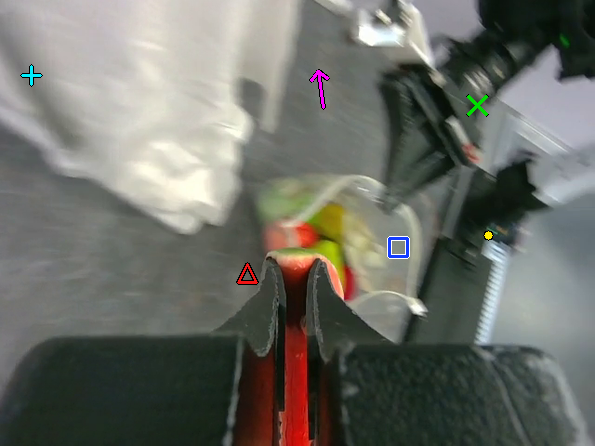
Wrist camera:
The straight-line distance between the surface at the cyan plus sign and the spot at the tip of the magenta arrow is 47 centimetres.
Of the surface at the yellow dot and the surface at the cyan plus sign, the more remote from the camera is the surface at the yellow dot.
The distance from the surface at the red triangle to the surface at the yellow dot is 45 centimetres.
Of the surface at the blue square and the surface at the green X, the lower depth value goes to the surface at the green X.
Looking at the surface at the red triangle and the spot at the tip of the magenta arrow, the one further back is the spot at the tip of the magenta arrow.
